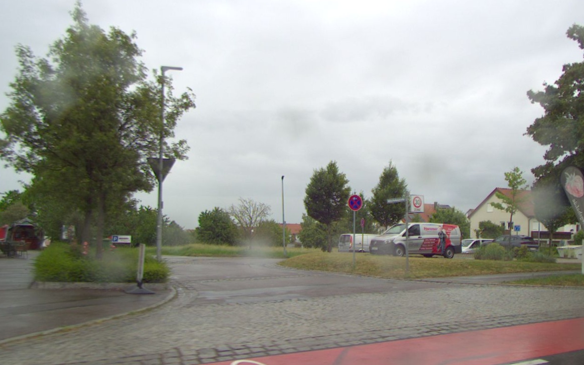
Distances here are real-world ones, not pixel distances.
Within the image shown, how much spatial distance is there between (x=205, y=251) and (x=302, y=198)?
11.4 meters

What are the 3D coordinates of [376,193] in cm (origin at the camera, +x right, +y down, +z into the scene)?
(525, 68, 3023)

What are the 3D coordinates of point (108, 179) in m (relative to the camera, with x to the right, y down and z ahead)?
(-4.59, -0.06, 12.51)

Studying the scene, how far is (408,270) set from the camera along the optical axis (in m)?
16.2

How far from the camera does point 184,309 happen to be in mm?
8651

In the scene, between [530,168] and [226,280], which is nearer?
[226,280]

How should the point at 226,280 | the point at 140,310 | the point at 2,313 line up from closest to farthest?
the point at 2,313 → the point at 140,310 → the point at 226,280

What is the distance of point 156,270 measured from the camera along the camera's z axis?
12951 millimetres

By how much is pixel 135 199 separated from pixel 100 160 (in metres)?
6.19

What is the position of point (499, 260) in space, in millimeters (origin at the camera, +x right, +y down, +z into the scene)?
(8096, 2909, 18684)

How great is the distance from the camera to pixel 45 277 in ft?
39.0

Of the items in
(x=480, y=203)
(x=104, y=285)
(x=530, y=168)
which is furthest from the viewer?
(x=480, y=203)

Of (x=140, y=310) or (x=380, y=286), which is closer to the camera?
(x=140, y=310)

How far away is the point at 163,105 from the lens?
12.9m

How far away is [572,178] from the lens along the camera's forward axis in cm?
1523

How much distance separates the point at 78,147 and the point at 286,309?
692cm

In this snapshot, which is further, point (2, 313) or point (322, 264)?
point (322, 264)

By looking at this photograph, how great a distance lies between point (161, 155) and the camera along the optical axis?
47.8 ft

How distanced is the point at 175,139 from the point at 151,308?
6858 millimetres

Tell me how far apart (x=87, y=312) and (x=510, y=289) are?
955 centimetres

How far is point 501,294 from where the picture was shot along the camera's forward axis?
1052 cm

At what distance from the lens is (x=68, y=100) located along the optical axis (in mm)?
12065

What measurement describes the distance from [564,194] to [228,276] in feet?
36.4
